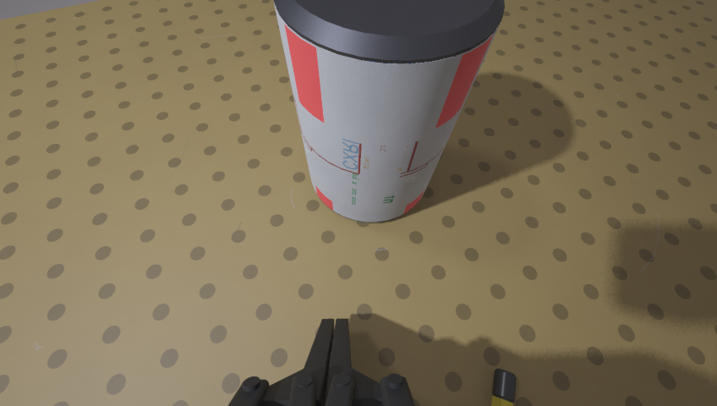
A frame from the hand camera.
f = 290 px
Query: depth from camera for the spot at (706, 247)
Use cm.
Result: It's 16.9 centimetres away.
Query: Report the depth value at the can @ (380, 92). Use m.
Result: Maybe 0.085 metres.
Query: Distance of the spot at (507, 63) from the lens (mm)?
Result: I'd say 244 millimetres.
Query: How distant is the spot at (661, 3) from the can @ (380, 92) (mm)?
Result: approx 410 millimetres
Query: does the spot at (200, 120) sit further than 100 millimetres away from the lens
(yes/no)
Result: Yes.
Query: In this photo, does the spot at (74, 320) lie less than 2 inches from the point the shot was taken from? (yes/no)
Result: No.
